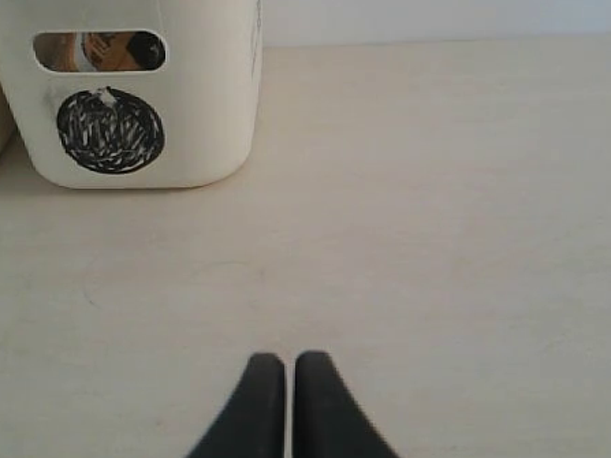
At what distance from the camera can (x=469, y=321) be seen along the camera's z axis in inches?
14.28

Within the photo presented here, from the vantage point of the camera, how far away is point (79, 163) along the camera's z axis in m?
0.451

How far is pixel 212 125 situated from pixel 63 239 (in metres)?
0.121

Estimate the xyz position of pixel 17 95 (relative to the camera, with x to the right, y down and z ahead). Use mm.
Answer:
(-181, -84, 423)

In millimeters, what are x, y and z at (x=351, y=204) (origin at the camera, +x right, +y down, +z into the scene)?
(31, -17, 452)

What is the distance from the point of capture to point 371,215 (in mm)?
442

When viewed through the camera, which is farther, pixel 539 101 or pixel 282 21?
pixel 282 21

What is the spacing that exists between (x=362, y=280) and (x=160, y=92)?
0.555 feet

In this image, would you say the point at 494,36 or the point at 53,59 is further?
the point at 494,36

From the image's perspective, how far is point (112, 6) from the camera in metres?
0.373

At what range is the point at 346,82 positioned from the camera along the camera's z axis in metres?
0.600

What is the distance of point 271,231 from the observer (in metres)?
0.431

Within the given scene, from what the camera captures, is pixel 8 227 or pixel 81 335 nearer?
pixel 81 335

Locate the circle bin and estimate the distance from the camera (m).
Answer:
(212, 84), 0.420 m

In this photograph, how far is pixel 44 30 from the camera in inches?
15.19

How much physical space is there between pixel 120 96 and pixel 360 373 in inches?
8.79

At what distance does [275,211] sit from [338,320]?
10.8 centimetres

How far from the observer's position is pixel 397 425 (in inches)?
12.30
